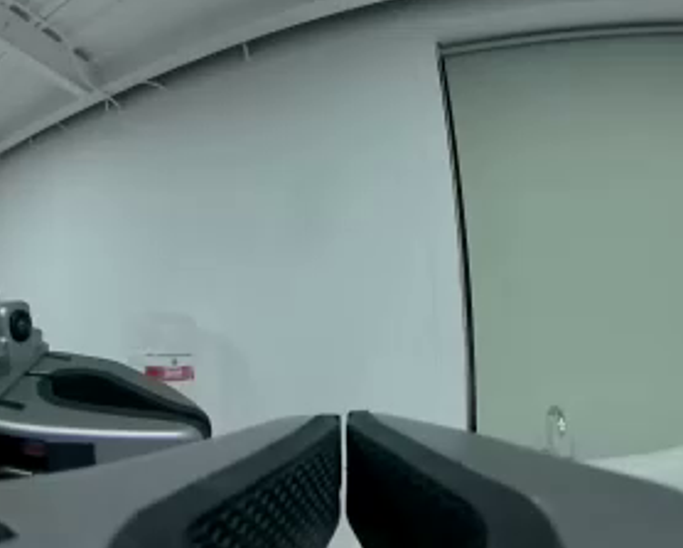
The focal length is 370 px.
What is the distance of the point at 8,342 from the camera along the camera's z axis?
0.149m

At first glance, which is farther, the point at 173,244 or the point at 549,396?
the point at 173,244

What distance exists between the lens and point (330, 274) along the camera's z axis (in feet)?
4.488

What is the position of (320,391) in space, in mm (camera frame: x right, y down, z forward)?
(-74, 423, 1311)

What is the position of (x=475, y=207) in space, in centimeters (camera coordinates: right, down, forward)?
(52.1, -25.2, 138.0)

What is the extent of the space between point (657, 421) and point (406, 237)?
44.62 inches

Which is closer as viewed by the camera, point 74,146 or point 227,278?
point 227,278

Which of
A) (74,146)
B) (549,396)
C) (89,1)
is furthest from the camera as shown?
(74,146)

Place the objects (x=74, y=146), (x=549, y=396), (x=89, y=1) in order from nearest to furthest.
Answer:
(x=549, y=396) → (x=89, y=1) → (x=74, y=146)

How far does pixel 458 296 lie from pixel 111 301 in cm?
164.4

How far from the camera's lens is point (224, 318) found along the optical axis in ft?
4.873

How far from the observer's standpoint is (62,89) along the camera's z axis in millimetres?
1974

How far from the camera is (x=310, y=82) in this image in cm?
154.1

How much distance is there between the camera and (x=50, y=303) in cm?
192.6

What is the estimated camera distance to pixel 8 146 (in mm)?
2364

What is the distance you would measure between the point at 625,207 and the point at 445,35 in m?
1.040

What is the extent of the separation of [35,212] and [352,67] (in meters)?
2.374

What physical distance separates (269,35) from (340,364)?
164.2 cm

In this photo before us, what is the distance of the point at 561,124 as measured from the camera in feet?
4.300

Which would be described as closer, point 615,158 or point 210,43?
point 615,158

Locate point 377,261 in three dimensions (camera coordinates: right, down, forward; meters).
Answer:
(0.127, -0.043, 1.318)

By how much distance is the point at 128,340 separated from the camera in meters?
1.266

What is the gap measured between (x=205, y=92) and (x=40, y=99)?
4.990 ft
